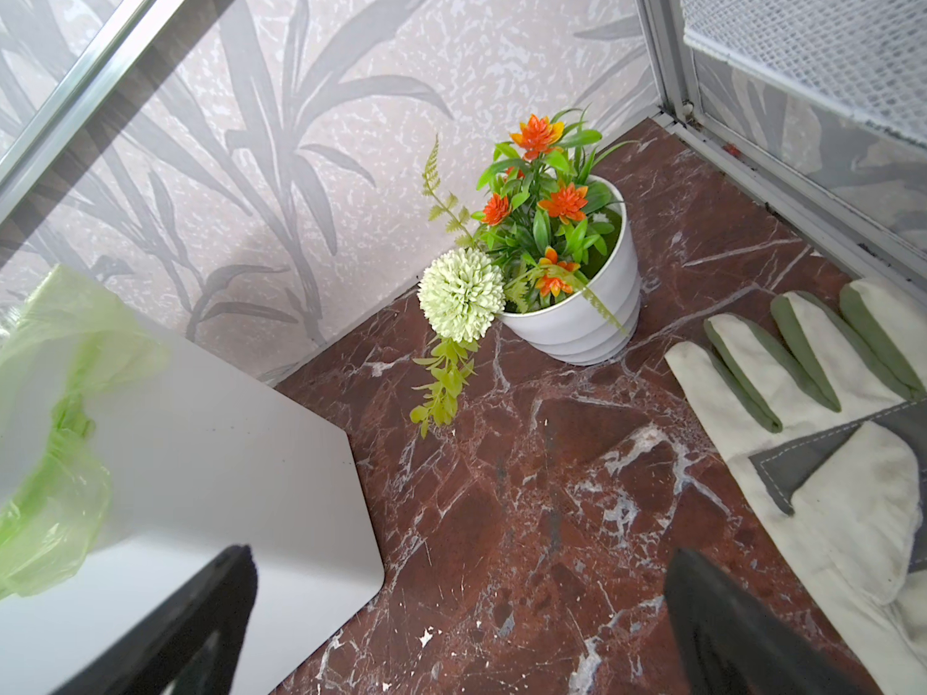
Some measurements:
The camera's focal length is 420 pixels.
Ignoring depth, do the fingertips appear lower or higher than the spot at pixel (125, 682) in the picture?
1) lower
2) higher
2)
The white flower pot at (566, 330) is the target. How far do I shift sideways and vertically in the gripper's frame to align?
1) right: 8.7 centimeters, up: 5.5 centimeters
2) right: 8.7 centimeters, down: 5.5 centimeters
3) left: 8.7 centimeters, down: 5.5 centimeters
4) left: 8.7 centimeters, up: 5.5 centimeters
2)
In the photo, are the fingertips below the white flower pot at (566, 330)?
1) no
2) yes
2)
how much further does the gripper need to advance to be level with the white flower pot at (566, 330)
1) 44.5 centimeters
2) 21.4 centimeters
2)
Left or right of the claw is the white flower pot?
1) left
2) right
2)
